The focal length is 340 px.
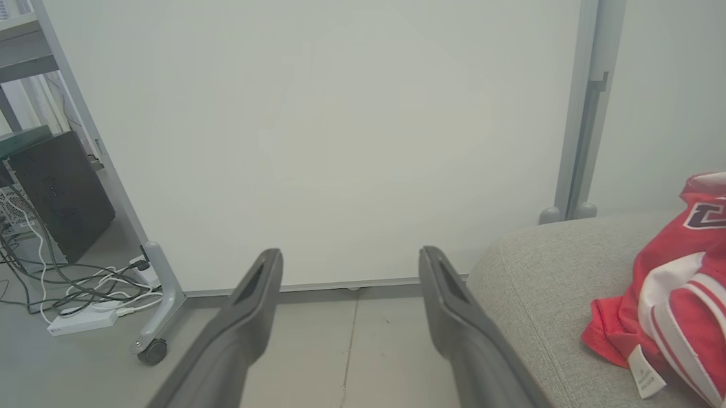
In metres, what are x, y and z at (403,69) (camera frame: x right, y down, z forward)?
(0.074, -0.246, 0.642)

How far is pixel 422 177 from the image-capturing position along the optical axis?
73.0cm

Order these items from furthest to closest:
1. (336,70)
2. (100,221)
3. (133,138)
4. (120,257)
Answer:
1. (100,221)
2. (120,257)
3. (133,138)
4. (336,70)

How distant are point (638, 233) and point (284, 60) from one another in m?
0.608

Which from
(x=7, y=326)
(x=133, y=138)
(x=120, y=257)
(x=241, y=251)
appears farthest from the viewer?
(x=120, y=257)

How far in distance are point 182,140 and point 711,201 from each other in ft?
2.629

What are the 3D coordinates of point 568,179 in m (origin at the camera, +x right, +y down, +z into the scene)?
(0.428, -0.049, 0.725)

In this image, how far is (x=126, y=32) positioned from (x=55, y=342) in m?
0.867

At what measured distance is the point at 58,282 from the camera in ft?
3.686

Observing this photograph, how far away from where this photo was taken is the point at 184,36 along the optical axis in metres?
0.625

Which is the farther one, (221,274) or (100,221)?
(100,221)

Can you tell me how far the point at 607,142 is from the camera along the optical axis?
689mm

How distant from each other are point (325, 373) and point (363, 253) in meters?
0.284

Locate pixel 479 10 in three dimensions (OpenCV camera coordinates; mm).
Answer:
(196, -327, 601)

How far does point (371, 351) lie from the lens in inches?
28.89

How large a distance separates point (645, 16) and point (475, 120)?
31.5 centimetres

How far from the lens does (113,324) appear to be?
917mm

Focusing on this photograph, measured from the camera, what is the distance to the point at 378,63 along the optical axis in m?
0.639

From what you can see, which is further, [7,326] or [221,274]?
[7,326]

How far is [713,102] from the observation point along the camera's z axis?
64.4 centimetres

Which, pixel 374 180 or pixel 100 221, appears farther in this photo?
pixel 100 221

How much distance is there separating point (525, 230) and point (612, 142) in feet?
1.184

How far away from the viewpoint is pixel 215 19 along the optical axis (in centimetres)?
61.2
